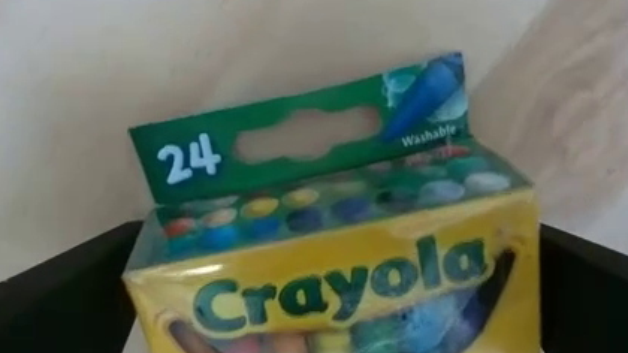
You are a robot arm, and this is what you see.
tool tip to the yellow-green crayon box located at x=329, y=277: 0.03m.
